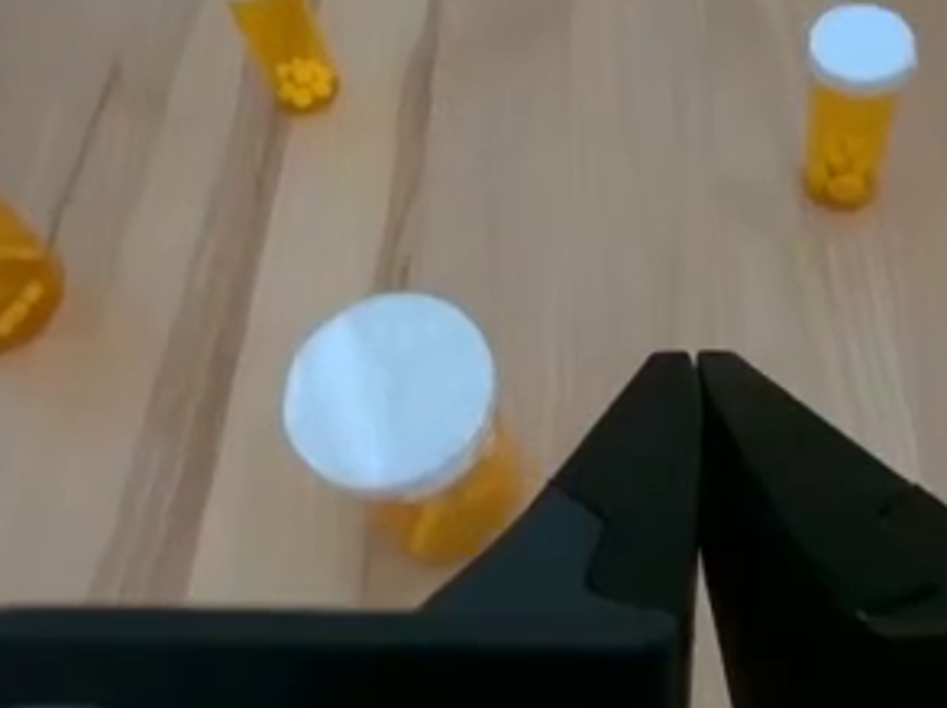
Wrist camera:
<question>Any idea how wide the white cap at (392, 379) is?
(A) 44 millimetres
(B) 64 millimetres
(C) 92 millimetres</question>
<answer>A</answer>
